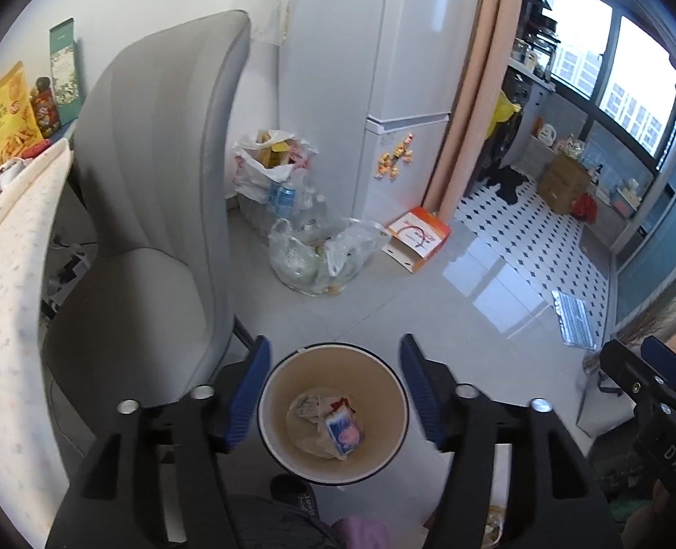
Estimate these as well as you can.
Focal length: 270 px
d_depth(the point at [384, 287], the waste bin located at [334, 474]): 0.675 metres
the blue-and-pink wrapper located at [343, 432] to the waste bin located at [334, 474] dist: 0.166 metres
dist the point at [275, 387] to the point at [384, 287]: 0.699 metres
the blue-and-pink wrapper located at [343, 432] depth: 0.535 metres
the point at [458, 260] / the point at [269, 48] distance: 1.225 metres
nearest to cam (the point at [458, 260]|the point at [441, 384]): the point at [441, 384]
